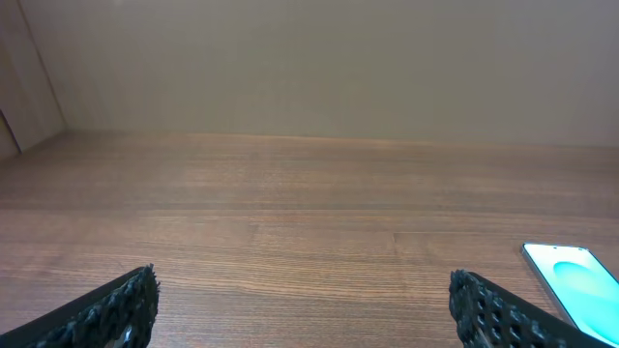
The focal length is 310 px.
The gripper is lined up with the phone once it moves 268 millimeters to the right and 160 millimeters down.
